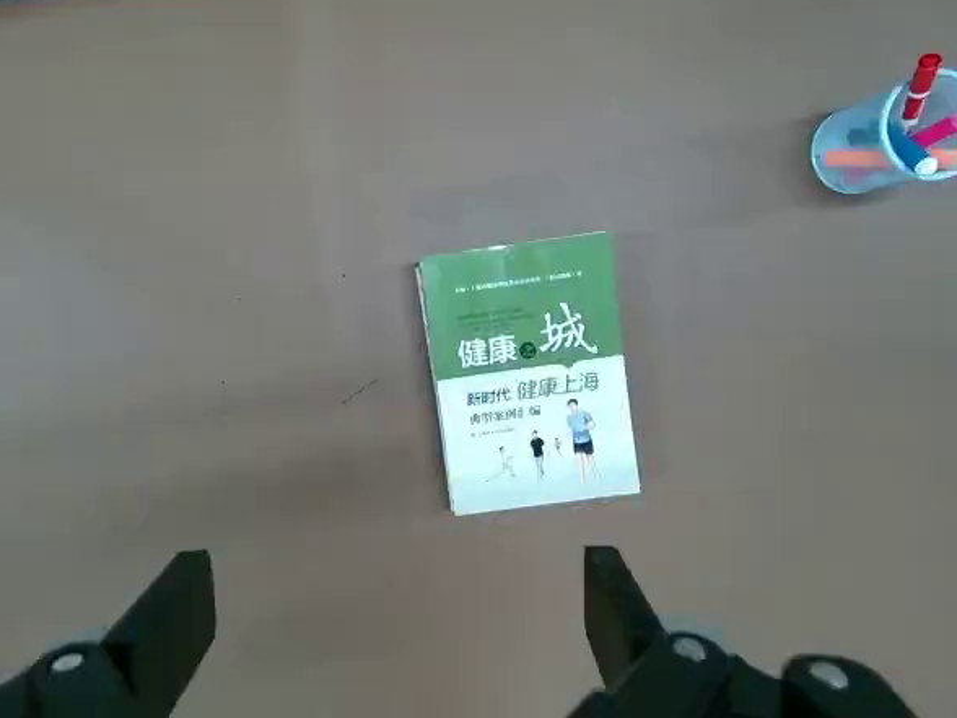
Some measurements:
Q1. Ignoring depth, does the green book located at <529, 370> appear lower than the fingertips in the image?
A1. no

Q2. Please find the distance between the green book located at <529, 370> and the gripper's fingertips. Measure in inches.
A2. about 16.9 in

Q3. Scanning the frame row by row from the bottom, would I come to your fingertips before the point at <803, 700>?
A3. no

